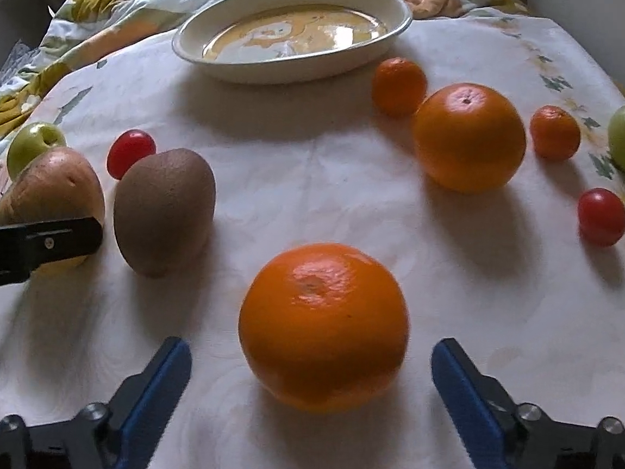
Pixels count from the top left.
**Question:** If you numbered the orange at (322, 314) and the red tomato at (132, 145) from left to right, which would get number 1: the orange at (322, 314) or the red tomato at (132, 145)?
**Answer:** the red tomato

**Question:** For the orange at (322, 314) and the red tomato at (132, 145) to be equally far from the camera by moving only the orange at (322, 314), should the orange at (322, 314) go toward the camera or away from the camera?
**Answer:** away from the camera

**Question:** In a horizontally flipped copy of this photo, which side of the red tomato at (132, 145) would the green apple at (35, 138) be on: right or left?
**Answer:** right

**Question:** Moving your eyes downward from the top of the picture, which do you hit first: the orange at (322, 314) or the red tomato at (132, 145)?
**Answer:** the red tomato

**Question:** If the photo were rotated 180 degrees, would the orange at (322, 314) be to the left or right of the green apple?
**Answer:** left

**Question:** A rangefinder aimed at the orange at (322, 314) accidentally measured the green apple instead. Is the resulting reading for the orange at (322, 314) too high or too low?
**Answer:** too high

